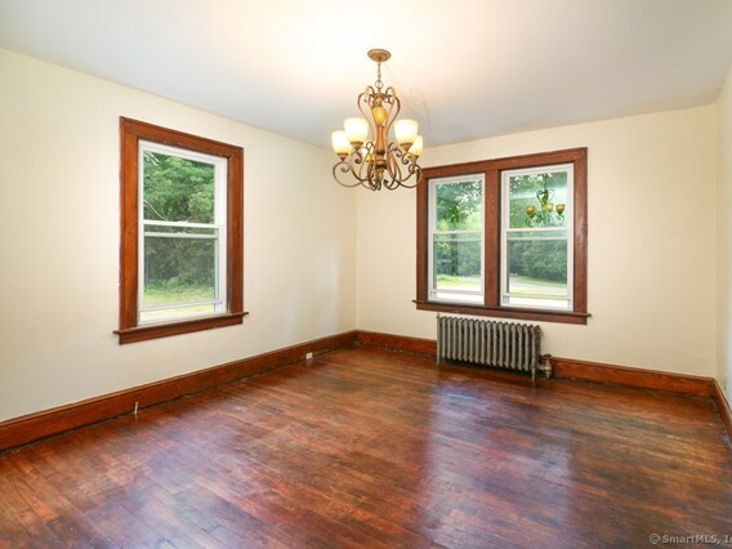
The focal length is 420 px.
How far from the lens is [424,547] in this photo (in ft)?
6.14

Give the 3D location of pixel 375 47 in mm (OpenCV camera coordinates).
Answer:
(64, -1479, 2702)

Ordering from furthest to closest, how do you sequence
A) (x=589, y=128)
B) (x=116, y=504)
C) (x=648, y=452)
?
(x=589, y=128) > (x=648, y=452) > (x=116, y=504)

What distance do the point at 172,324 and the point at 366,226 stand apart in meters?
2.97

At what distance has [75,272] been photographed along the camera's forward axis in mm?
3176

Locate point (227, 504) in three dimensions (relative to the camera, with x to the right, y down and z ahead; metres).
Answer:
(-0.73, 1.22, 2.22)

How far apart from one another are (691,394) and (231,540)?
4.09 meters

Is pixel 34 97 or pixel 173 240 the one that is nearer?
pixel 34 97

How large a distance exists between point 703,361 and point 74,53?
5.69 metres

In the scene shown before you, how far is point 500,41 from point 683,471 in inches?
113

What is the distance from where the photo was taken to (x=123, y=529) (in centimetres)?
203

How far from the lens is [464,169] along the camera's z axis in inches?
198

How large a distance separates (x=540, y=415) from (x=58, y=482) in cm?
335

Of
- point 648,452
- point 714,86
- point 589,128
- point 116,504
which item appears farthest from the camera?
point 589,128

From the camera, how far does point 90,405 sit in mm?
3231

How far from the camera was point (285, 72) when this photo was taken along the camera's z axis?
3117 mm

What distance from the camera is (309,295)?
5246 mm

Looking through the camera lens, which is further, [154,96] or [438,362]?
[438,362]

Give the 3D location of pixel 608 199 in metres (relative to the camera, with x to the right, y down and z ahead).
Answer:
(2.46, -0.76, 4.18)

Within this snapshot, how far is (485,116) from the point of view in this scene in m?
4.08

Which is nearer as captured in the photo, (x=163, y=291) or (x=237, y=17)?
(x=237, y=17)

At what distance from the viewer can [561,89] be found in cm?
339

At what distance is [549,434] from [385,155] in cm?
234
